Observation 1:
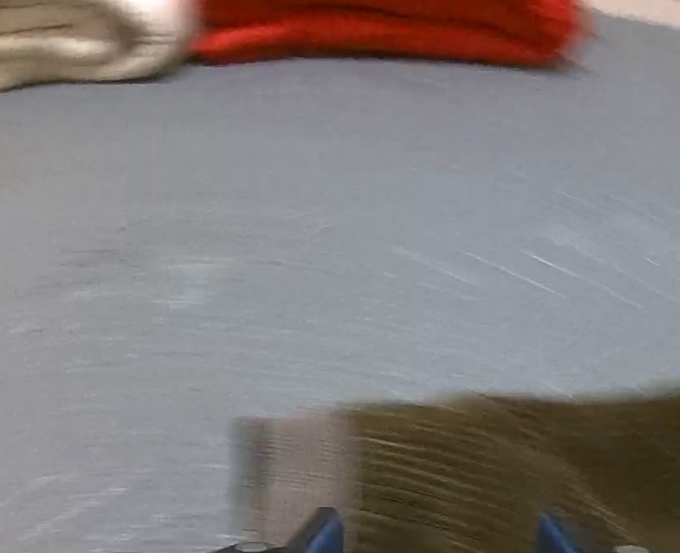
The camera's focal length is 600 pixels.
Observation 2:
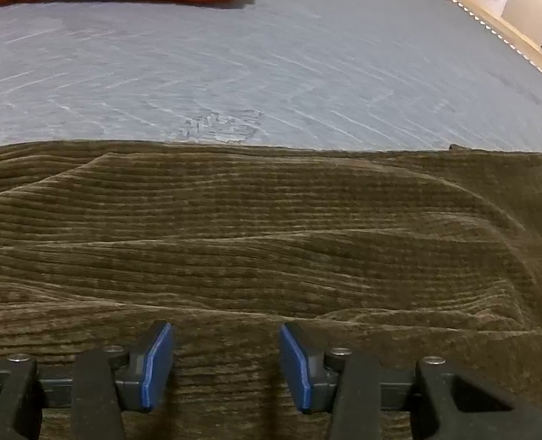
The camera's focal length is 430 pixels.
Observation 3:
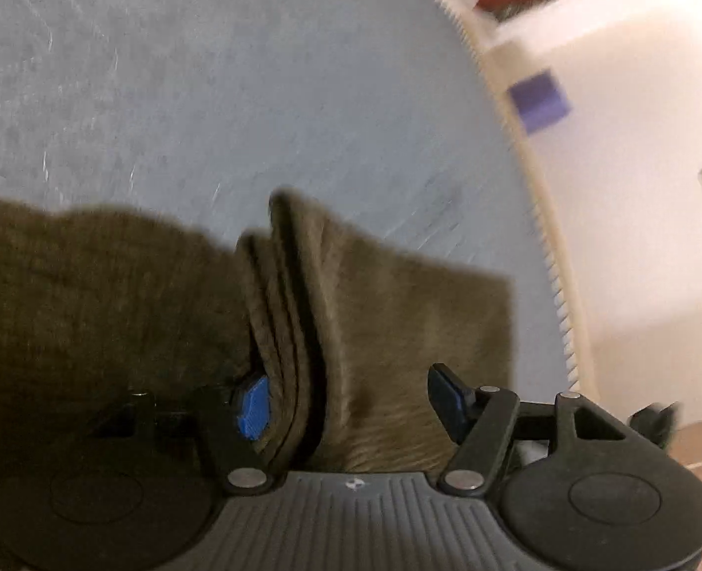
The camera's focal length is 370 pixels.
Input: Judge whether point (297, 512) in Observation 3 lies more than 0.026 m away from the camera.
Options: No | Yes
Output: Yes
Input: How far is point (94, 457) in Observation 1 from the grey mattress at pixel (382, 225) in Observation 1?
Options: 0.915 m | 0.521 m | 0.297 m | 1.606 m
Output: 0.297 m
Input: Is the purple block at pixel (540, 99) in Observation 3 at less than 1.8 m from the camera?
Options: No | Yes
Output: Yes
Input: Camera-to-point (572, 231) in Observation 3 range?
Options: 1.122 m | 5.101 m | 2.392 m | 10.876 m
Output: 1.122 m
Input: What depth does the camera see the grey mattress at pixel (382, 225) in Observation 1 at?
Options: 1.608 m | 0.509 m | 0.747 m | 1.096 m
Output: 0.509 m
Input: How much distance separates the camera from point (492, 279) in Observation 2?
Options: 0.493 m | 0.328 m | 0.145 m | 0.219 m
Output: 0.328 m
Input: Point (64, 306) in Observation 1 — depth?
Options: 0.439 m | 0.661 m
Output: 0.439 m
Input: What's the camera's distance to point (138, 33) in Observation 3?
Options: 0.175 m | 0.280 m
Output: 0.175 m
